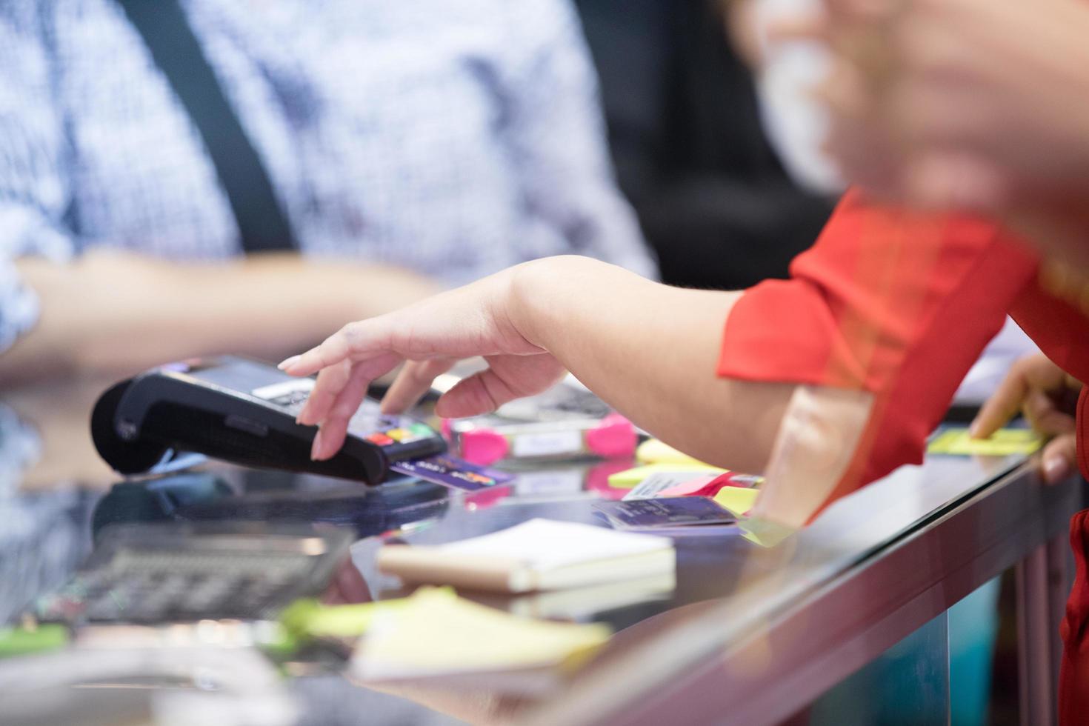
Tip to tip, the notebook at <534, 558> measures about 14.1 cm.
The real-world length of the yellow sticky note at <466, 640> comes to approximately 10.4 cm.
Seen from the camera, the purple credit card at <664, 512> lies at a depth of 89.0 cm.
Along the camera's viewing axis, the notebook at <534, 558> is 76.0 cm out.
